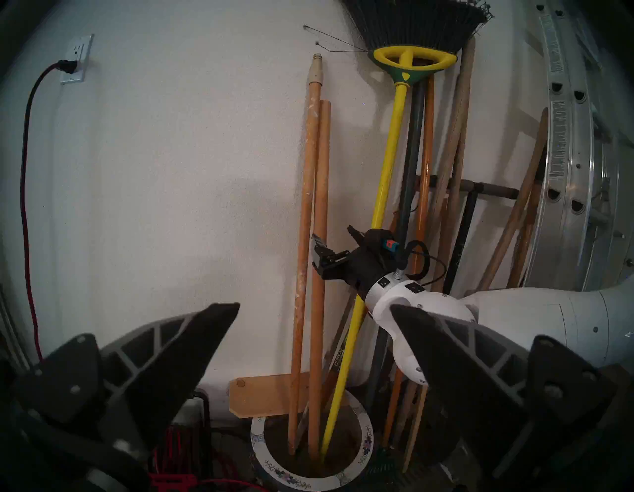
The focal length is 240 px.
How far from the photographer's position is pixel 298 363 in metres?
0.590

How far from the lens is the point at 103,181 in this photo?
0.459 meters

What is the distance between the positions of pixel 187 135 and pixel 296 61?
0.283 m

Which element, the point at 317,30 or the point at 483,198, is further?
the point at 483,198

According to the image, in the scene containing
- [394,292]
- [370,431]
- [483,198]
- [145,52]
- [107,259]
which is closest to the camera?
[394,292]

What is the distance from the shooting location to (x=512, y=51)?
0.584 meters

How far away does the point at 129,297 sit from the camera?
567mm

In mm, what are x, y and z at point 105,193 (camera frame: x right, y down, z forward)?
(-467, -115, 468)

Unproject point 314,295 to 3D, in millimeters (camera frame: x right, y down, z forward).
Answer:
(-1, 112, 530)

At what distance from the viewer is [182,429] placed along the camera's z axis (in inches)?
26.91

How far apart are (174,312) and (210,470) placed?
0.553 m

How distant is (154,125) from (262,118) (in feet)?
0.754

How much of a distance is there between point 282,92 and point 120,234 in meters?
0.493

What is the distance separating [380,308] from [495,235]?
79.3 centimetres

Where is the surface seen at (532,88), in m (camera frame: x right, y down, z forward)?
(0.771, -0.554, 0.653)

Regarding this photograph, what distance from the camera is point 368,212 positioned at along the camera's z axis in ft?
2.165

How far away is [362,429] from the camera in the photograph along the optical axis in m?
0.669

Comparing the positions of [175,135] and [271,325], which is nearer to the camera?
[175,135]

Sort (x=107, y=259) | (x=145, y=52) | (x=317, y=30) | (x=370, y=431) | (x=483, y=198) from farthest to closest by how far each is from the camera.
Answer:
(x=483, y=198) > (x=370, y=431) > (x=107, y=259) > (x=317, y=30) > (x=145, y=52)

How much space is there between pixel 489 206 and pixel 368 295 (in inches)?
28.22

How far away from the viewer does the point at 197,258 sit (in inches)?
22.83

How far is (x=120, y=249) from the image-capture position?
52.0 centimetres

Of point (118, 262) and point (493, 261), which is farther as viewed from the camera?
point (493, 261)
